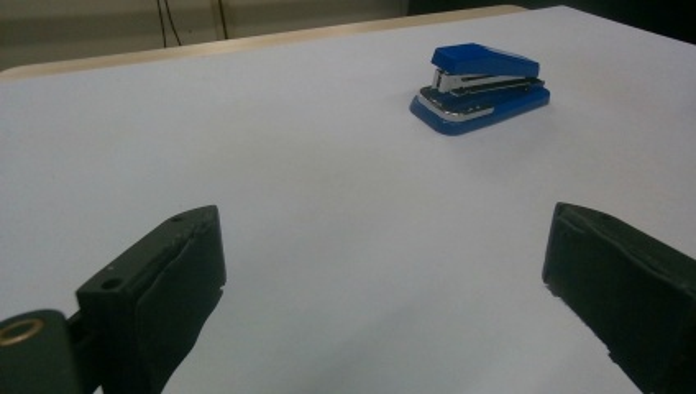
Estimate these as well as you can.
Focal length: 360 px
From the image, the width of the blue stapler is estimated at 7 cm.
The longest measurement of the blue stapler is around 11 cm.
